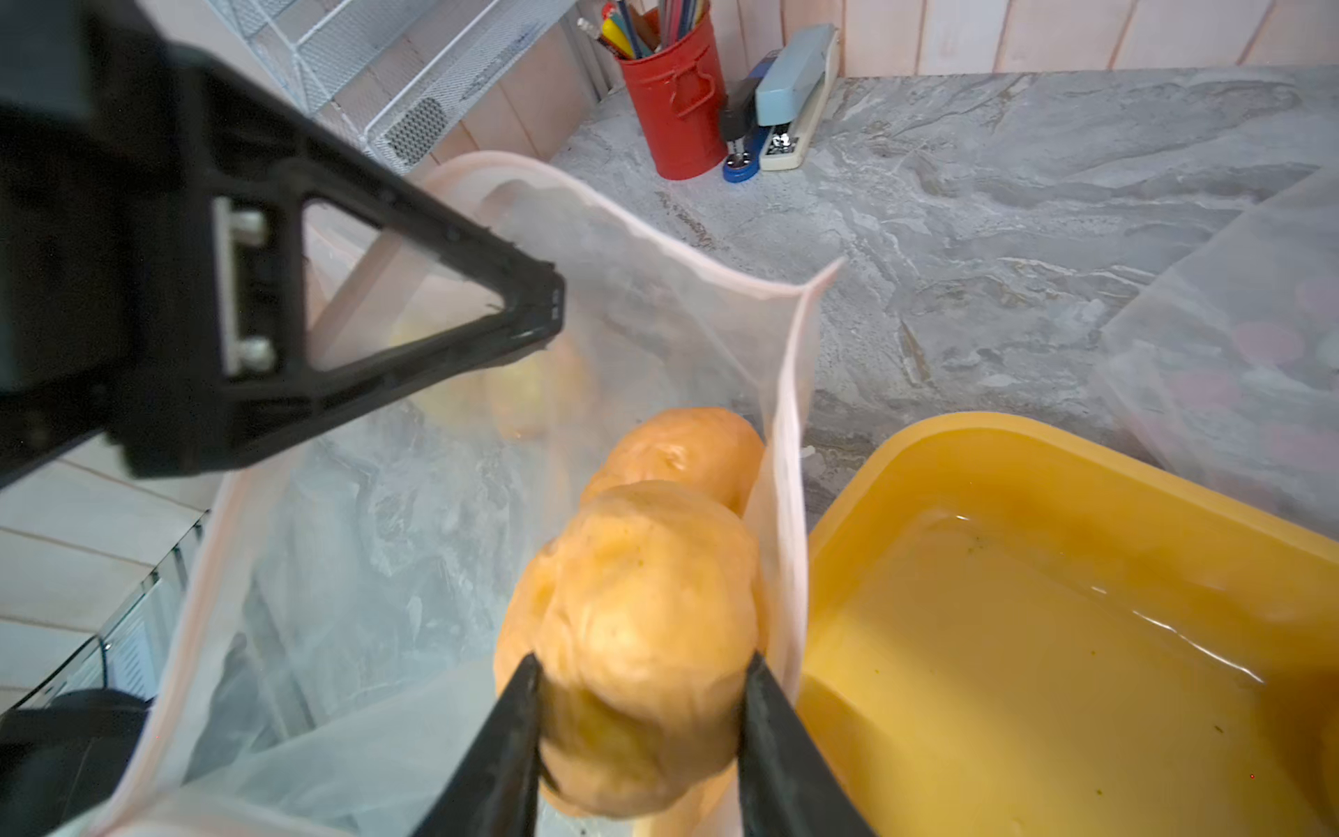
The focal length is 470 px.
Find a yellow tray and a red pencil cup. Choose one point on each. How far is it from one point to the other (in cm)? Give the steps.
Yellow tray: at (1071, 658), depth ≈ 20.8 cm
Red pencil cup: at (676, 85), depth ≈ 42.7 cm
Difference across the image ≈ 41.3 cm
Depth difference = 42.7 − 20.8 = 21.9 cm
Distance = √(difference across the image² + depth difference²) = √(41.3² + 21.9²) = 46.7 cm
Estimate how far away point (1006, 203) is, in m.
0.34
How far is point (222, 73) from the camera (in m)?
0.08
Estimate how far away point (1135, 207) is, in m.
0.30
